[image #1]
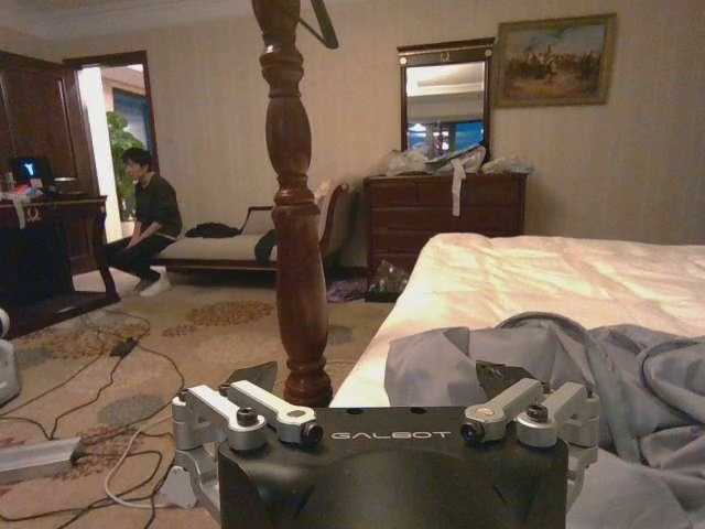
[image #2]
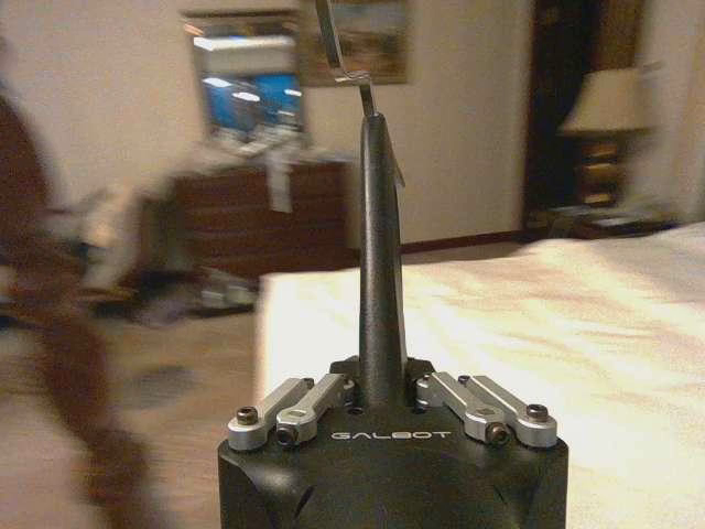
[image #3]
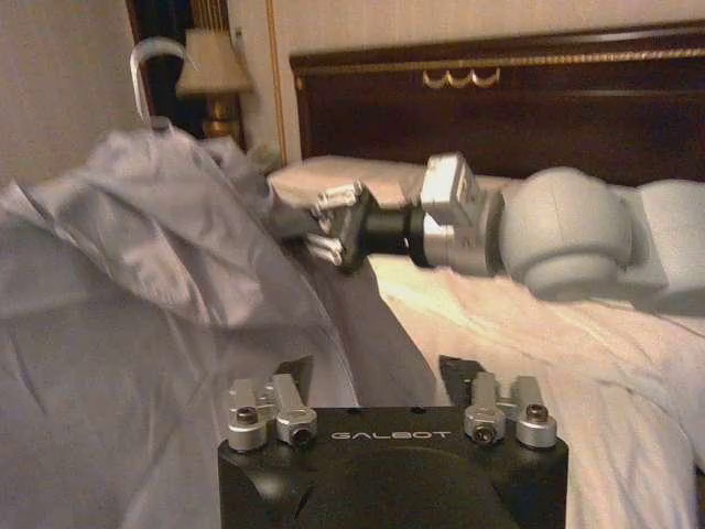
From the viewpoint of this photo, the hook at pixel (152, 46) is 3.17 m away.
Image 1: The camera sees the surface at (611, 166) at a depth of 3.39 m.
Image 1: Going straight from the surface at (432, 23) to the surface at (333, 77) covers 0.91 m.
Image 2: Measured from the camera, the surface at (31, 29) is 2.81 m away.
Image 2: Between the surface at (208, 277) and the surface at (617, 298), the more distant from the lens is the surface at (208, 277).
